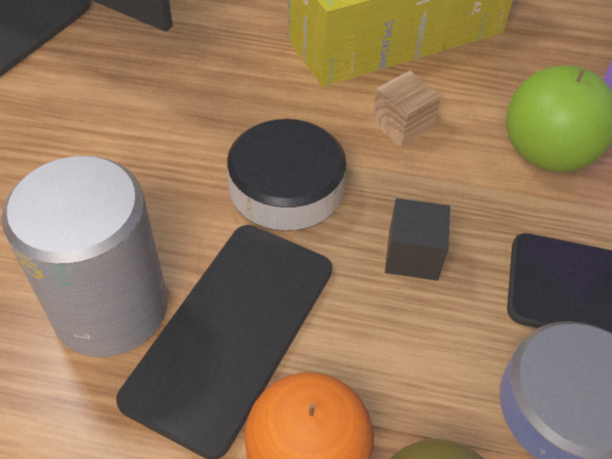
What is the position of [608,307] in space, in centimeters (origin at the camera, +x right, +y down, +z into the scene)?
(19.8, 5.1, 46.0)

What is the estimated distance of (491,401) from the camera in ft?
1.399

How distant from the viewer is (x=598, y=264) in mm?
481

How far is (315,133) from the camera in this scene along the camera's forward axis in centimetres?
51.2

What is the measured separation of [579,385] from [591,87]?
21.9 centimetres

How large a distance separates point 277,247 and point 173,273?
0.073 meters

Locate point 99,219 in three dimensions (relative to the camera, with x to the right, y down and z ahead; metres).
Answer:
(-0.107, -0.005, 0.366)

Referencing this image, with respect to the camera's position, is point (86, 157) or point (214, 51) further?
point (214, 51)

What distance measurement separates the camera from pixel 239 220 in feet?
1.666

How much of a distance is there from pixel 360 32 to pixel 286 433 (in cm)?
34.6

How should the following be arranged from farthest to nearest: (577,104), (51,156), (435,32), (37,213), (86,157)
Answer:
(435,32)
(51,156)
(577,104)
(86,157)
(37,213)

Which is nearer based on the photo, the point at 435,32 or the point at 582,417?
the point at 582,417

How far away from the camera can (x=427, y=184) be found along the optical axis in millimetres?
532

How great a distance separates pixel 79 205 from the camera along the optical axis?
0.371m

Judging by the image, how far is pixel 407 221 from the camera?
46.2cm

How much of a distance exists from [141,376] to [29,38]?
1.136 feet

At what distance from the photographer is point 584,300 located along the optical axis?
1.517 ft
